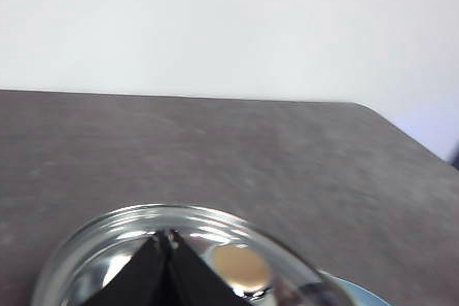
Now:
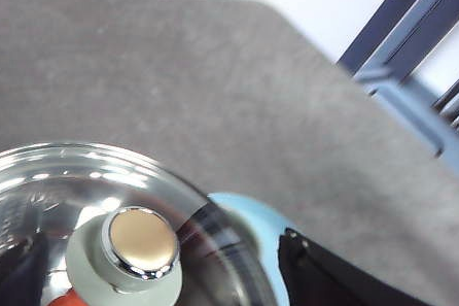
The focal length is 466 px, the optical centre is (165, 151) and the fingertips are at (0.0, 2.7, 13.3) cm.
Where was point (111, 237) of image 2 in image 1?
[214, 265]
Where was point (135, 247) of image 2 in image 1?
[235, 275]
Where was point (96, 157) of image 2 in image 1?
[197, 219]
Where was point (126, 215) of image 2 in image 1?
[224, 248]
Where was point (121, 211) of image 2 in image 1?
[220, 245]
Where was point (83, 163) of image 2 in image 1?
[188, 224]
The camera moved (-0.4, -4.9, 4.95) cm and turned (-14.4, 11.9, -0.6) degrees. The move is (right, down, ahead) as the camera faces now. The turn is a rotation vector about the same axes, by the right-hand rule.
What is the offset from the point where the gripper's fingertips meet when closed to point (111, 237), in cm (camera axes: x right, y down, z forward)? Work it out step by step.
Same point in image 1: (214, 265)
Lens distortion: small
With the camera's turn undone = (214, 265) rotated by (14.4, -11.9, 0.6) degrees = (116, 145)
Shift in y = 145 - 237 = -92 px
Pixels from centre = 145 - 151 = -6 px
Depth = (focal length · move down - pixels from centre · move ahead) / shift = (466 · (-4.9) - (-6) · 4.95) / (-92) = (-2283.4 - (-29.7)) / (-92) = -2253.7 / (-92) = 24.5 cm
Right of the camera = (x - centre x) · depth / focal length = (111 - 165) · 24.5 / 466 = -2.8 cm
Down from the camera = (y - centre y) · depth / focal length = (237 - 151) · 24.5 / 466 = 4.5 cm
Offset = (right, down, depth) - fingertips = (-2.8, 4.5, 24.5) - (0.0, 2.7, 13.3) = (-2.8, 1.8, 11.2) cm
Would closing now pinch that exact spot? no
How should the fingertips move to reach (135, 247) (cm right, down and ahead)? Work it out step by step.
Same point in image 1: (235, 275)
Lens distortion: small
With the camera's turn undone = (235, 275) rotated by (14.4, -11.9, 0.6) degrees = (136, 154)
Shift in y = 154 - 247 = -93 px
Pixels from centre = 154 - 151 = 3 px
Depth = (focal length · move down - pixels from centre · move ahead) / shift = (466 · (-4.9) - 3 · 4.95) / (-93) = (-2283.4 - 14.85) / (-93) = -2298.25 / (-93) = 24.7 cm
Right of the camera = (x - centre x) · depth / focal length = (135 - 165) · 24.7 / 466 = -1.6 cm
Down from the camera = (y - centre y) · depth / focal length = (247 - 151) · 24.7 / 466 = 5.1 cm
Offset = (right, down, depth) - fingertips = (-1.6, 5.1, 24.7) - (0.0, 2.7, 13.3) = (-1.6, 2.4, 11.4) cm
Would closing now pinch that exact spot? no
